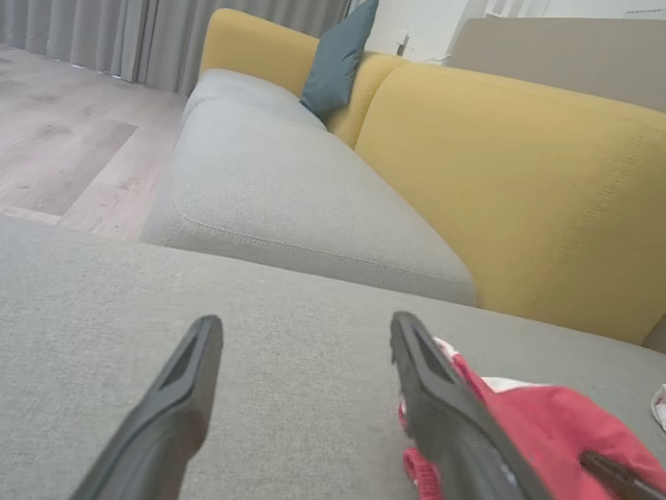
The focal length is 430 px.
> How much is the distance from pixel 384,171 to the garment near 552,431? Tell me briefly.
Approximately 1.15m.
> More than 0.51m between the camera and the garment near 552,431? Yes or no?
No
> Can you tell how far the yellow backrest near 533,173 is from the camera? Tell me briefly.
0.78m.
